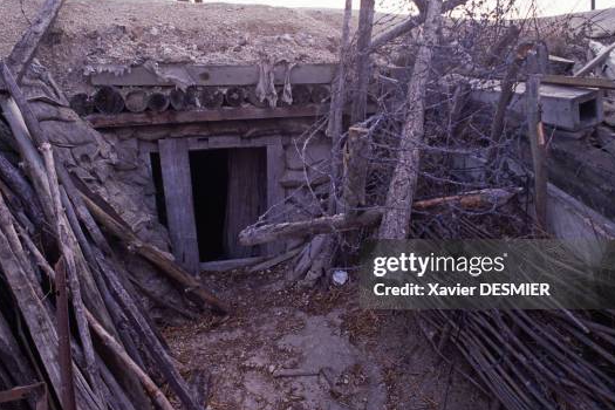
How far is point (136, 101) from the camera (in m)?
4.691
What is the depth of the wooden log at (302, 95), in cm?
509.8
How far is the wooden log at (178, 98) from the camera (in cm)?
477.0
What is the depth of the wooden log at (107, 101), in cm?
464.8
